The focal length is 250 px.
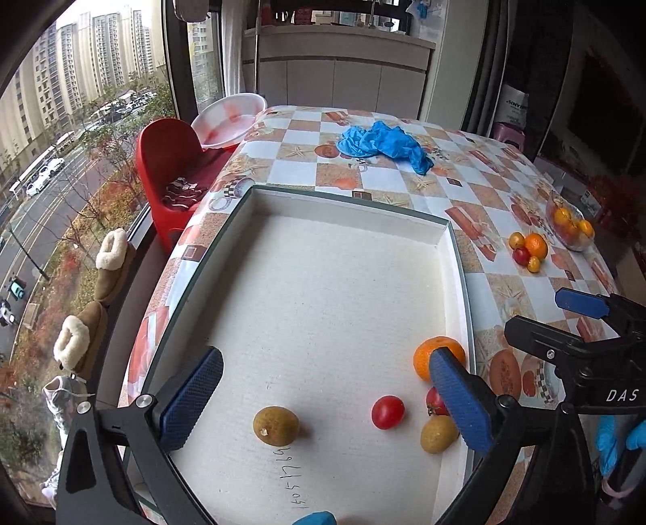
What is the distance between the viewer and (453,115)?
46.66 inches

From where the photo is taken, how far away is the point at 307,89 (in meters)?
1.228

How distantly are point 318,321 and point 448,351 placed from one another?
0.108 meters

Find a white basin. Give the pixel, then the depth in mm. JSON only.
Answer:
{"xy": [230, 121], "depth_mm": 1037}

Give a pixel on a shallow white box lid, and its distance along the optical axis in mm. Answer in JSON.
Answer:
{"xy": [323, 283], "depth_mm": 210}

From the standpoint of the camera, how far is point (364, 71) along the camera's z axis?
1111mm

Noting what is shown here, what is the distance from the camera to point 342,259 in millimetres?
227

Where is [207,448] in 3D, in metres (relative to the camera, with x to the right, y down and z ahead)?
(-0.078, 0.114, 0.122)

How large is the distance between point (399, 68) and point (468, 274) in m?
1.542

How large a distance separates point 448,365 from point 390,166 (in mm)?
336

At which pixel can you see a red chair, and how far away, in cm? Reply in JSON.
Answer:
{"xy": [170, 170], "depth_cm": 68.0}

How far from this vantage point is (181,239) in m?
0.238

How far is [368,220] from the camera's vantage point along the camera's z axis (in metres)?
0.247

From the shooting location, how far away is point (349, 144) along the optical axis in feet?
1.193

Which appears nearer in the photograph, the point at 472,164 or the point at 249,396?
the point at 249,396

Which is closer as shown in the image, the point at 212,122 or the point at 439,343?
the point at 439,343

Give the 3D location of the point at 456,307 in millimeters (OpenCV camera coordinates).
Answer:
(106, 25, 182)

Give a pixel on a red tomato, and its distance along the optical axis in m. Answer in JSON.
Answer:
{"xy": [388, 412], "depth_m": 0.132}

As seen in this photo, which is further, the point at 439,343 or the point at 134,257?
the point at 134,257

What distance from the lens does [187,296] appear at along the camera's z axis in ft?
0.526

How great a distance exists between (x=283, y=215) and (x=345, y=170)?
0.135 metres
